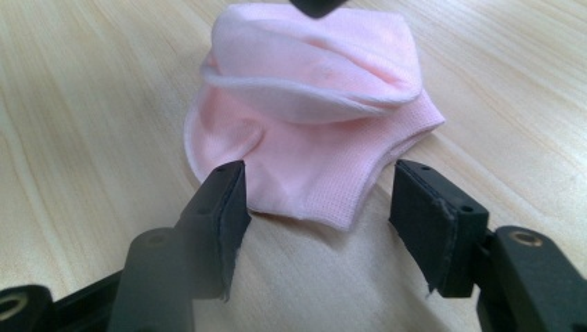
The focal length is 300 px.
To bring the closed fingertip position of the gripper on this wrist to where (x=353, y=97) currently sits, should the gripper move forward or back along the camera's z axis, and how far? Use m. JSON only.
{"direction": "back", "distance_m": 0.024}

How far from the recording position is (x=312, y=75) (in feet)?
0.316

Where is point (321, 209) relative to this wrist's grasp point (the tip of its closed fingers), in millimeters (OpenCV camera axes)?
(0, 6, -23)

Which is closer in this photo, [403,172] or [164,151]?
[403,172]

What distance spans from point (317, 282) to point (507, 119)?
10.9 centimetres

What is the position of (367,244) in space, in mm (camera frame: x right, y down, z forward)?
(26, 27, 104)

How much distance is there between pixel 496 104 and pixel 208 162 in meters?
0.128

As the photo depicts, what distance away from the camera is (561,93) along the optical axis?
138 millimetres

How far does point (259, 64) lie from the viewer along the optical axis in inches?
3.88

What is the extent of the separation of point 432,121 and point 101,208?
0.125 meters

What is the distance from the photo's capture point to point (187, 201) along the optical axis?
4.48 inches

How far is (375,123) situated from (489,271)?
0.180 feet

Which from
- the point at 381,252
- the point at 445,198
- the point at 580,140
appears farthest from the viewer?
the point at 580,140

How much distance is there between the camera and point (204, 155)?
10.4 centimetres

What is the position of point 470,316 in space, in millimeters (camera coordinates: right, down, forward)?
(55, 46, 92)

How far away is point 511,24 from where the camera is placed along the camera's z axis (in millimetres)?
164

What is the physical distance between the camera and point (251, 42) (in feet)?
0.324

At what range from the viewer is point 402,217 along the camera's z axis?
0.284 feet

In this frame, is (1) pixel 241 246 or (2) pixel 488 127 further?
(2) pixel 488 127

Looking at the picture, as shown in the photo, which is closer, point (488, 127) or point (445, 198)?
point (445, 198)

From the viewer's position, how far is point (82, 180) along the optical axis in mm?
119

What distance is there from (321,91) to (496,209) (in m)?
0.079

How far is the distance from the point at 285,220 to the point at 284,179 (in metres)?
0.017

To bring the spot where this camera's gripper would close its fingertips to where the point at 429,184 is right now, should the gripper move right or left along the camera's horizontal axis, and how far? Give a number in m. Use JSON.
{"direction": "right", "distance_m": 0.025}

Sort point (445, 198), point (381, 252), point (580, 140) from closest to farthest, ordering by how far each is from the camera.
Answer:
point (445, 198) → point (381, 252) → point (580, 140)

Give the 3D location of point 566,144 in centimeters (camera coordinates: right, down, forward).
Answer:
(11.3, -0.9, 12.3)

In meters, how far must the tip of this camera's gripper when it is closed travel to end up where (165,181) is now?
0.059
